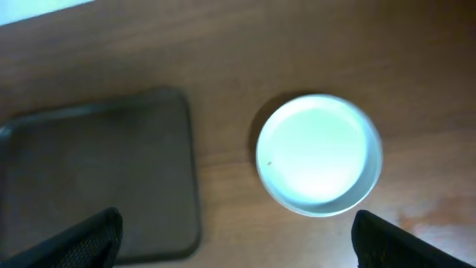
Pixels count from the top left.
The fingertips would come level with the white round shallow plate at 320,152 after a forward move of 28 cm.
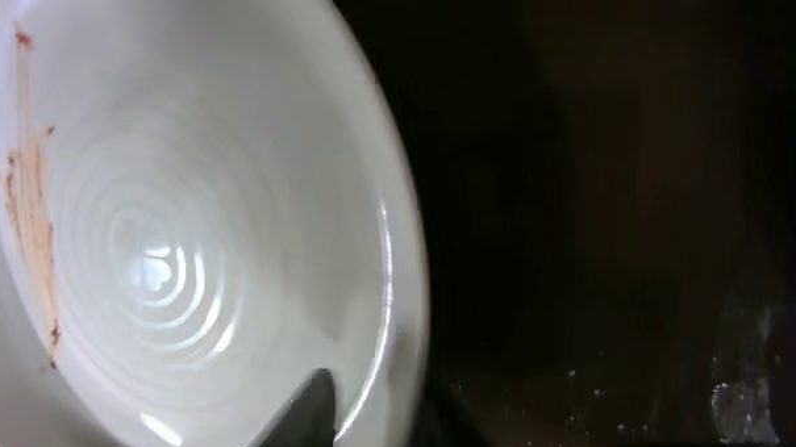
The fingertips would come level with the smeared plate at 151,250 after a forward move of 4 cm.
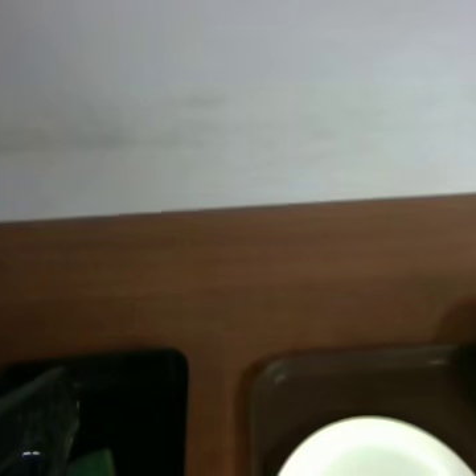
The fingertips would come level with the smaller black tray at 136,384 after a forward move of 25 cm.
